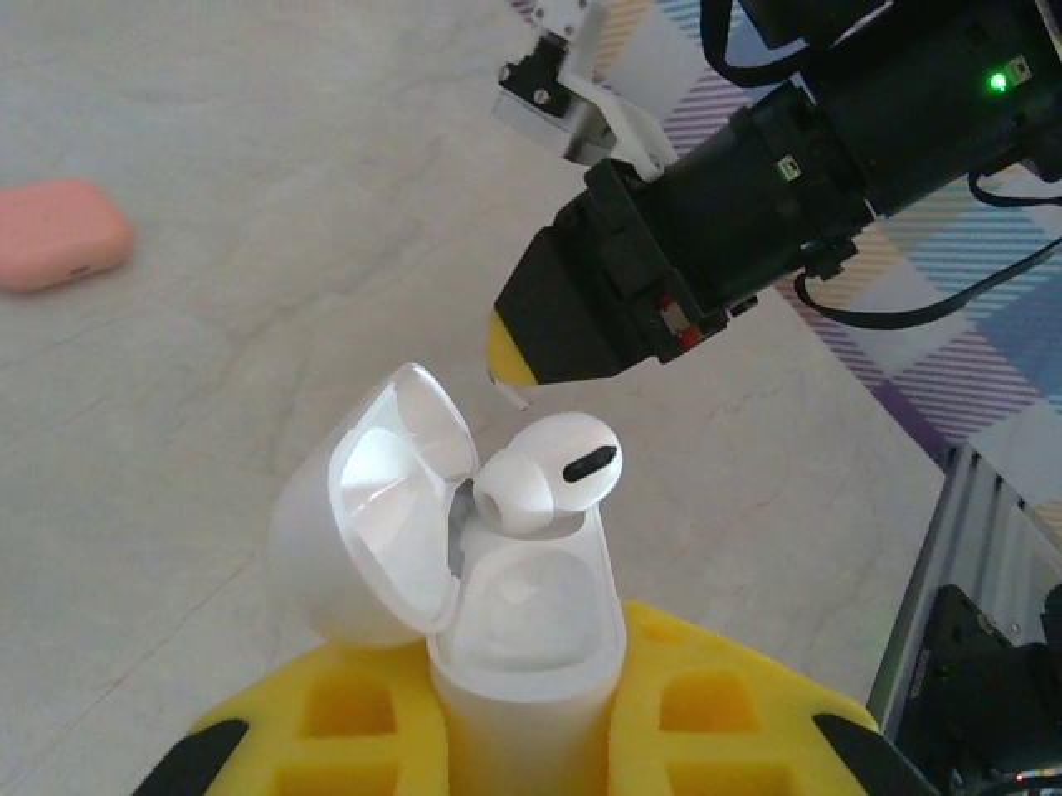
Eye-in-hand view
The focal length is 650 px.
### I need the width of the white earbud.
0.014 m

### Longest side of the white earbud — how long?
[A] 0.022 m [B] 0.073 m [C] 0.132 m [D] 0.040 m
A

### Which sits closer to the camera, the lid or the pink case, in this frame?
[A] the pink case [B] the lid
B

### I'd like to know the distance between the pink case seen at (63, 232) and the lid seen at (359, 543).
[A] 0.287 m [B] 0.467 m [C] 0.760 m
A

